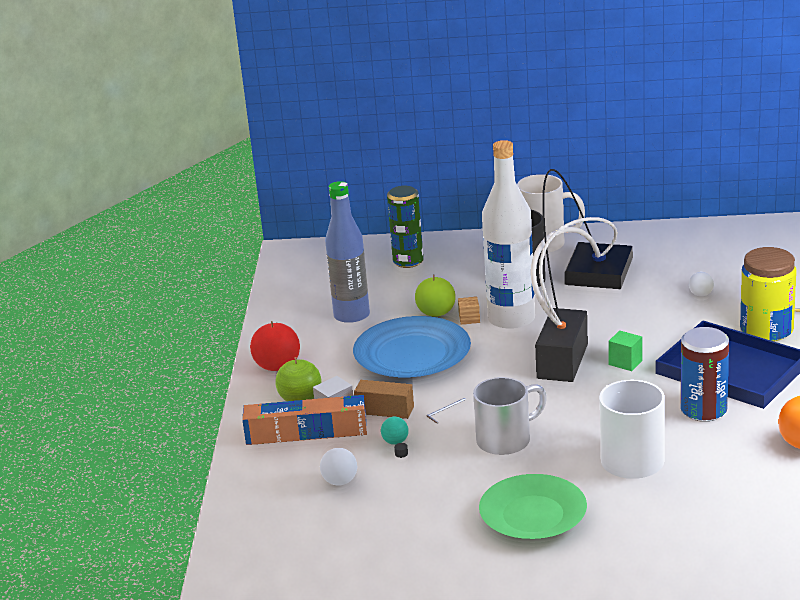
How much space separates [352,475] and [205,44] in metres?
3.029

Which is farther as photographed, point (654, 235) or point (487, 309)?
point (654, 235)

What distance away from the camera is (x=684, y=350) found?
90.53 inches

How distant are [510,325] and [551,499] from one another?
463mm

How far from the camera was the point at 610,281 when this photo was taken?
268.3 cm

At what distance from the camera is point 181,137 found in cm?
508.2

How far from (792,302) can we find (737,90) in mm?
517

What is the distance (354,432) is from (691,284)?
2.067 ft

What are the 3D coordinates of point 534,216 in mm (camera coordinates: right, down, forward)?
(221, -137, 2711)

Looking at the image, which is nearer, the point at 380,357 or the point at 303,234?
the point at 380,357

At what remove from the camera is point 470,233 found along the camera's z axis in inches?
114.20

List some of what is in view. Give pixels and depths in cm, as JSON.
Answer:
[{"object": "box", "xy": [304, 420], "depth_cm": 235.7}, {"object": "bottle", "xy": [346, 259], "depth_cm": 260.4}]

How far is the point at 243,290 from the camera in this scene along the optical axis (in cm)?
441.6

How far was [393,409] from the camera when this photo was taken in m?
2.401

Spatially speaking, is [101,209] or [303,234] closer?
[303,234]

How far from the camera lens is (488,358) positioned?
2.532 meters

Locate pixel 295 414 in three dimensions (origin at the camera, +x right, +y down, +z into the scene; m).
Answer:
(-0.149, 0.164, 2.353)

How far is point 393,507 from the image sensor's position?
2218 millimetres
